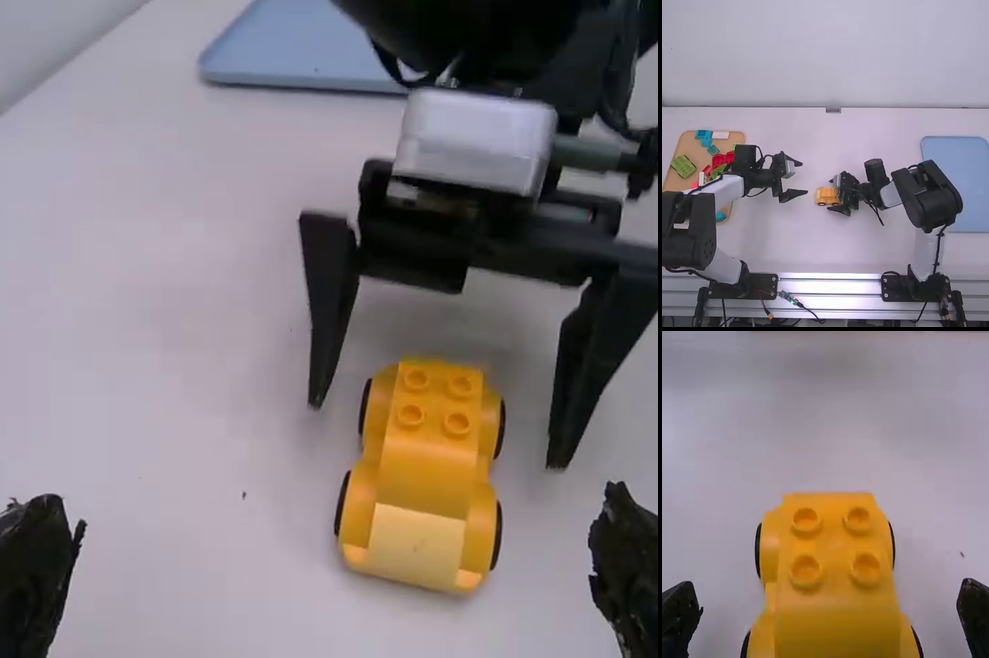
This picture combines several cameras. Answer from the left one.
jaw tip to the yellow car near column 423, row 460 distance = 9.7 centimetres
